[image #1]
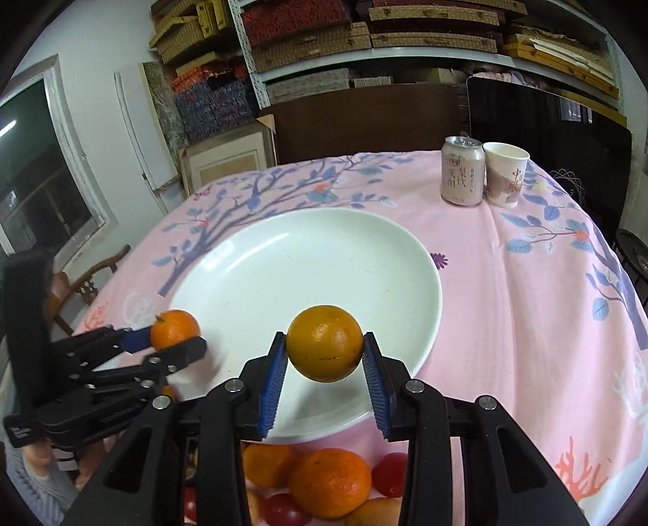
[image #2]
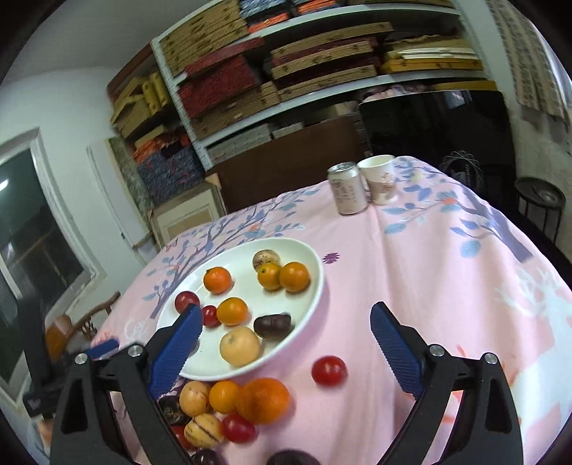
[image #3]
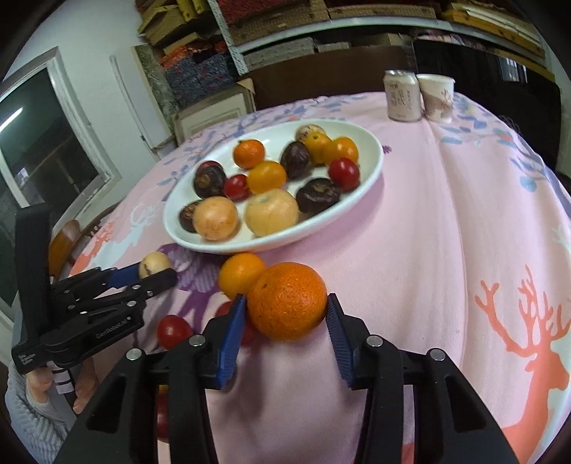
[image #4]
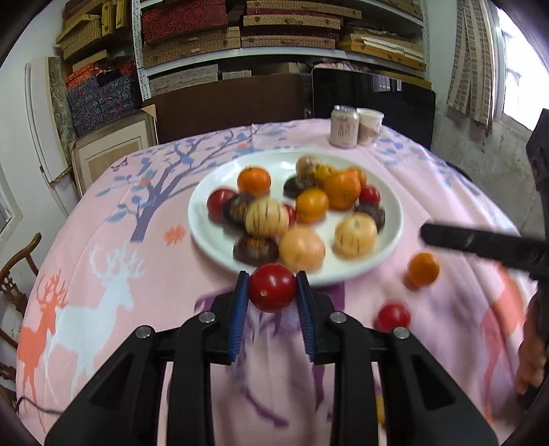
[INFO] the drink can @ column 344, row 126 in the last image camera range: 15.8 inches
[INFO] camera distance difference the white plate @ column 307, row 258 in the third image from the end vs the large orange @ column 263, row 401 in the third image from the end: 6.2 inches
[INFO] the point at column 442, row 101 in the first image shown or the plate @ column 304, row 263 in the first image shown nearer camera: the plate @ column 304, row 263 in the first image shown
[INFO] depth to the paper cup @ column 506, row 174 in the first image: 9.8 inches
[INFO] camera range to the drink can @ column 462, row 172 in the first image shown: 10.7 inches
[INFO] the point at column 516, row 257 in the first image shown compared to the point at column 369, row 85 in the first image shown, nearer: the point at column 516, row 257 in the first image shown
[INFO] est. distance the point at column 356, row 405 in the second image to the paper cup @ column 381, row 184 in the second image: 14.0 inches
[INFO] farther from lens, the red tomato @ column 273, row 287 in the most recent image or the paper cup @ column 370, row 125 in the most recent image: the paper cup
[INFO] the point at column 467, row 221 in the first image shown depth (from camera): 11.1 inches
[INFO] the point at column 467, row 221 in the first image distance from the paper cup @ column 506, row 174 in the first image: 3.7 inches
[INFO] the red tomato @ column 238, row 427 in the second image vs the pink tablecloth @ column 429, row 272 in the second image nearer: the red tomato
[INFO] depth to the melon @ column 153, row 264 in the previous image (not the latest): 7.2 inches
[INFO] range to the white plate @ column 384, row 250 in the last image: 6.6 inches
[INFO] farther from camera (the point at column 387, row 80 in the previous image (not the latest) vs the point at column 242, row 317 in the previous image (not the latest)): the point at column 387, row 80 in the previous image (not the latest)
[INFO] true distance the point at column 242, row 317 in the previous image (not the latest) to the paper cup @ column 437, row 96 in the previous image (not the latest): 16.4 inches
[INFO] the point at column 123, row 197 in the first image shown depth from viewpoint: 37.3 inches
